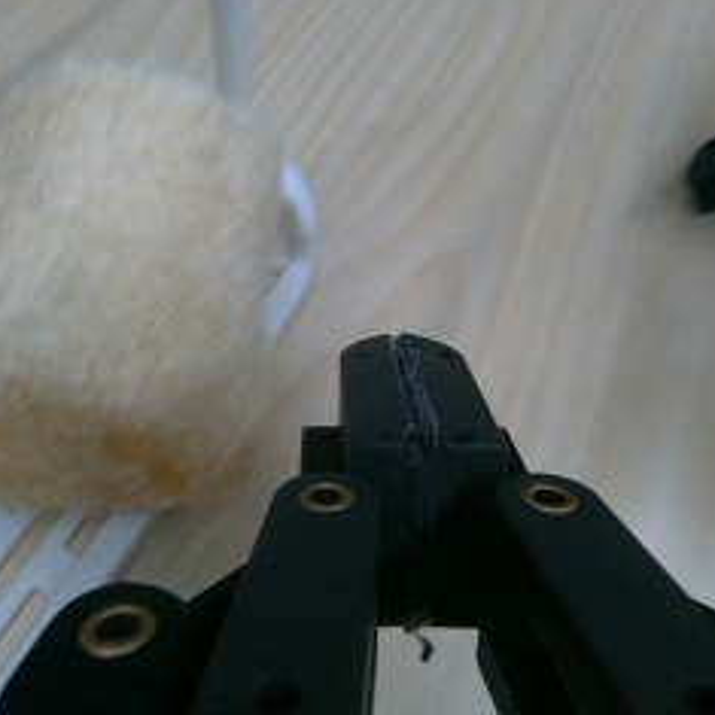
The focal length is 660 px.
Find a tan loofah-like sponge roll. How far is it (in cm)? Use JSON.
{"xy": [71, 387], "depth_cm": 10.4}
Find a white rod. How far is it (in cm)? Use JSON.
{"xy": [232, 28], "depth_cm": 14.5}
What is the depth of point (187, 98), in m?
0.12
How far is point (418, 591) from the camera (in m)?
0.08
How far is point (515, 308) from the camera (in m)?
0.18
